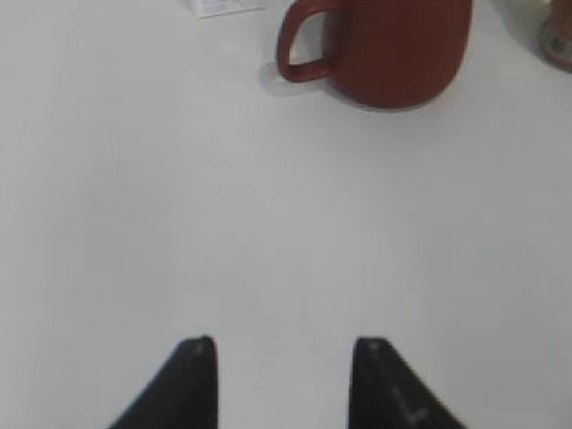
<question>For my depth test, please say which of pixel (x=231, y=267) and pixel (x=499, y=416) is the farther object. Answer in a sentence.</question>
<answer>Of pixel (x=231, y=267) and pixel (x=499, y=416), the more remote from the camera is pixel (x=231, y=267).</answer>
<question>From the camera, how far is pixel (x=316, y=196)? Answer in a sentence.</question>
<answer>Measured from the camera, pixel (x=316, y=196) is 0.397 m away.</answer>
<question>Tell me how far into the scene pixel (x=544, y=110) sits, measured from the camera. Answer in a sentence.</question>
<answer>The camera is separated from pixel (x=544, y=110) by 0.449 m.</answer>
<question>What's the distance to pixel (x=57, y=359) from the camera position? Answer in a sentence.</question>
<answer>The camera is separated from pixel (x=57, y=359) by 0.328 m.</answer>
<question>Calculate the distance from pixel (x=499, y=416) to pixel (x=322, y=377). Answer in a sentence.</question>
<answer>Measured in 3D, the distance from pixel (x=499, y=416) to pixel (x=322, y=377) is 0.077 m.</answer>
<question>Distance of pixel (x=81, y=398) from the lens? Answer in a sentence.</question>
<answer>Pixel (x=81, y=398) lies at roughly 0.316 m from the camera.</answer>
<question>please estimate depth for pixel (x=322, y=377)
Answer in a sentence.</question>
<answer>Pixel (x=322, y=377) sits 0.325 m from the camera.</answer>
